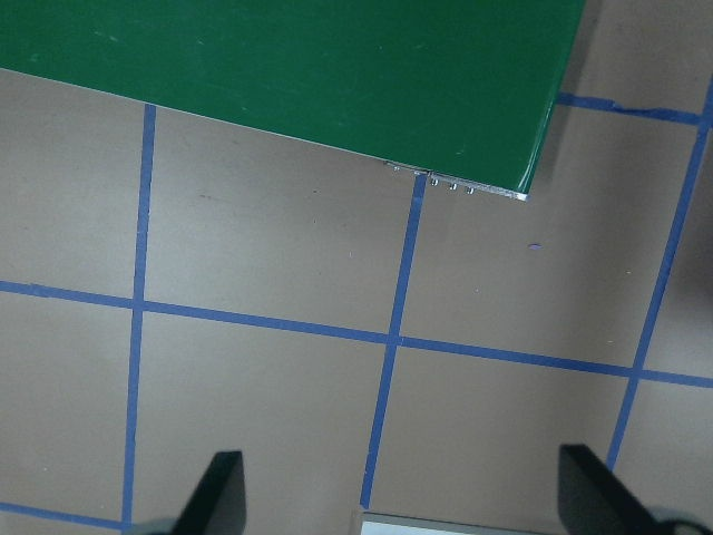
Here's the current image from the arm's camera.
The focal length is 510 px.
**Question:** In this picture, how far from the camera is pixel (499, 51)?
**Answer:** 371 mm

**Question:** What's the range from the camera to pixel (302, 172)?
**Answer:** 460 mm

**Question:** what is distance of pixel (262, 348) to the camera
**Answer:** 497 mm

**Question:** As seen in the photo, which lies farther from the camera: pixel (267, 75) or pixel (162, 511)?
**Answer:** Pixel (162, 511)

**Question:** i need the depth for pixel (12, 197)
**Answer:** 468 mm

